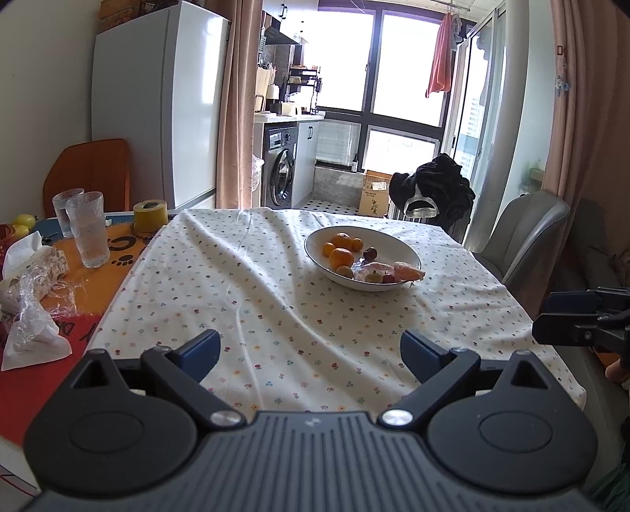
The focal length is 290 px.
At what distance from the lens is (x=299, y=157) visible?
2.42 meters

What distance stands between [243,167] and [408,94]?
2.04 m

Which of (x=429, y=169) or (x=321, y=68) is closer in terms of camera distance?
(x=429, y=169)

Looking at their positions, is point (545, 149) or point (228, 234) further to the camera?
point (545, 149)

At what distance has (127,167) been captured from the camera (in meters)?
0.94

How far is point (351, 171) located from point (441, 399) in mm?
3109

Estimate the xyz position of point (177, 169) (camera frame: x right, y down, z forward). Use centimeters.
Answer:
(-52.8, -36.5, 103.0)

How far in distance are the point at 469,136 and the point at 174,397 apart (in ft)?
7.97

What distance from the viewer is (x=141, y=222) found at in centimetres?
55.6

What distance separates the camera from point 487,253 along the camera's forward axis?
1329mm

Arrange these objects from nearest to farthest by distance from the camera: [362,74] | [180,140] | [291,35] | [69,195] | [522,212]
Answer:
[69,195], [180,140], [522,212], [291,35], [362,74]

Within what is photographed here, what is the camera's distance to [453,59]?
1.77 metres

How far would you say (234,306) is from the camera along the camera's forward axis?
395 mm

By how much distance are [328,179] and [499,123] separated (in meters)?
2.08

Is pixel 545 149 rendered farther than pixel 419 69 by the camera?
No

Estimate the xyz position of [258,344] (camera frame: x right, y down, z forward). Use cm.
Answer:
(-6.5, 10.0, 34.3)

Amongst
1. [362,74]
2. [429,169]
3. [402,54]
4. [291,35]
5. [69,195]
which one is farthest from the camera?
[362,74]

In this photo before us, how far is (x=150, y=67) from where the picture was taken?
0.80 meters

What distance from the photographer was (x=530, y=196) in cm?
110.2

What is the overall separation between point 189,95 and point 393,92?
89.12 inches

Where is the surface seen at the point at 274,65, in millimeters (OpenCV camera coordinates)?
(-385, -2034, 2525)

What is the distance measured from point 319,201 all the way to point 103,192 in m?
2.35

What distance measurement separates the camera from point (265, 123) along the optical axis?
5.487ft
